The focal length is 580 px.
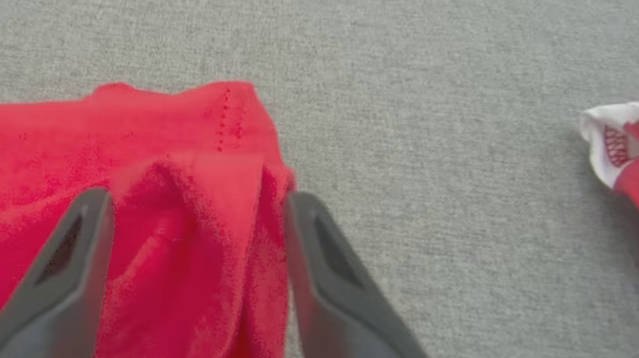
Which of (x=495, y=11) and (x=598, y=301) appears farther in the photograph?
(x=495, y=11)

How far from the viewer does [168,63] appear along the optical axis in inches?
7.37

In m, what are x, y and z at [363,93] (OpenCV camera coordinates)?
(0.014, -0.029, 0.201)

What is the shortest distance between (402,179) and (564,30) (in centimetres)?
12.1

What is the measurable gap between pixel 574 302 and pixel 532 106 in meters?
0.073

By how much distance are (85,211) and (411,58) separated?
0.154 meters

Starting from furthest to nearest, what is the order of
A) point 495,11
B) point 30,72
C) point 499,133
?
point 495,11
point 499,133
point 30,72

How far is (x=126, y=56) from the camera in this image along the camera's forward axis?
0.185 m

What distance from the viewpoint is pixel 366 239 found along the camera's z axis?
166mm

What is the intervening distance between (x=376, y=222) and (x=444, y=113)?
0.177 ft

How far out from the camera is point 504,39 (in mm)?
241

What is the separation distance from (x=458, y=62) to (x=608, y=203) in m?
0.067

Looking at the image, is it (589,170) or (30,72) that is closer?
(30,72)

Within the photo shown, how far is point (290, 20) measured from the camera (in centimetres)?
21.9

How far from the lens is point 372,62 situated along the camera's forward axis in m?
0.213

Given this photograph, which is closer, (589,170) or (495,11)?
(589,170)

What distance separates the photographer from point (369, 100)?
200mm

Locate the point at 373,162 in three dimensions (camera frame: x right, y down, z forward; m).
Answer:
(0.015, -0.005, 0.183)

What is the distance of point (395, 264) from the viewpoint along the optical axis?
0.164 m

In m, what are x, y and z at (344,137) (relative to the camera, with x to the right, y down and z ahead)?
(0.007, -0.013, 0.187)

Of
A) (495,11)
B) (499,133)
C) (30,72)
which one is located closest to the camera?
(30,72)

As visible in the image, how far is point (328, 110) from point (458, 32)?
0.075 metres

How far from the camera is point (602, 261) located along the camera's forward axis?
0.603 ft
